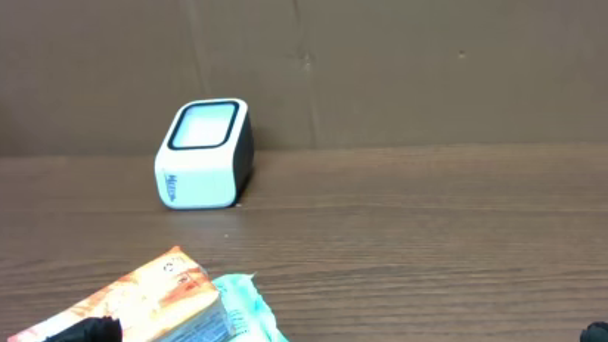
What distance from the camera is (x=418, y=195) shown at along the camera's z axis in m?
0.50

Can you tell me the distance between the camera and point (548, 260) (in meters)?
0.37

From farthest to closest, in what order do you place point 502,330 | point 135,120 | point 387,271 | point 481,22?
point 135,120 > point 481,22 > point 387,271 > point 502,330

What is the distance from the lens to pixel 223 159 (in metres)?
0.52

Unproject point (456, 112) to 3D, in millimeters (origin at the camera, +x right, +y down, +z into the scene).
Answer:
(191, -73, 581)

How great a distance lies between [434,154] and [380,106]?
3.61 inches

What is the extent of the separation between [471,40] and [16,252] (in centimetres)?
54.2

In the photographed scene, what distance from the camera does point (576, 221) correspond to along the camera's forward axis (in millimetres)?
414

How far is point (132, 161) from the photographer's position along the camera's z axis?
27.86 inches

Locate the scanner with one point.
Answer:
(202,152)

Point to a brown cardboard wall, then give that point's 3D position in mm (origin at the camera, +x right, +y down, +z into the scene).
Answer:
(472, 25), at (194, -167, 532)

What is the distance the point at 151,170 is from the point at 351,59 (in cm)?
30.8

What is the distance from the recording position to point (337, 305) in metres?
0.37

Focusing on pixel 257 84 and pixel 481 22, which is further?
pixel 257 84

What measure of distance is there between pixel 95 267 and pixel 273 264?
175mm

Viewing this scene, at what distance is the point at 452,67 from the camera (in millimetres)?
558

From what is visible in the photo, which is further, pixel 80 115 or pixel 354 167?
pixel 80 115

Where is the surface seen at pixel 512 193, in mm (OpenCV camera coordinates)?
(214, 23, 472)

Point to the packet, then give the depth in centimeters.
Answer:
[170,339], 18.6 centimeters

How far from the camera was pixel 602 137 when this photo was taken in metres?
0.54
